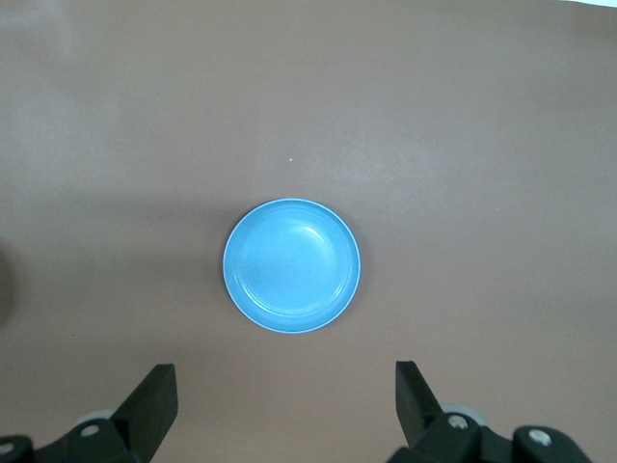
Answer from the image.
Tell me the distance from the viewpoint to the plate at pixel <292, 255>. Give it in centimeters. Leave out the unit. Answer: 55.0
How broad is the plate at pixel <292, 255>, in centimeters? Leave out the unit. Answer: 19.9
